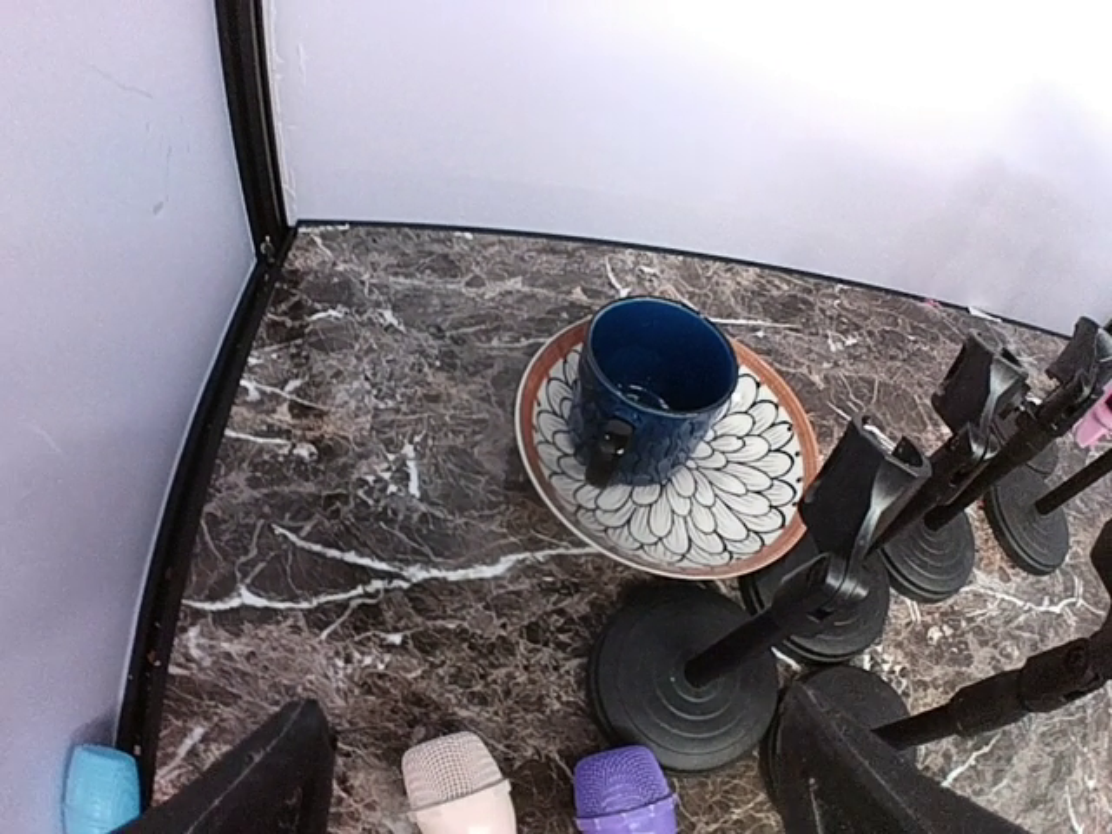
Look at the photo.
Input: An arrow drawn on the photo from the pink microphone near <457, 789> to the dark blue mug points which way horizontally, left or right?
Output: right
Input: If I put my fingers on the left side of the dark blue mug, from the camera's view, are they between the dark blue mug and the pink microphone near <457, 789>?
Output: yes
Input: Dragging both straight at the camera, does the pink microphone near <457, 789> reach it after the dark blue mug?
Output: no
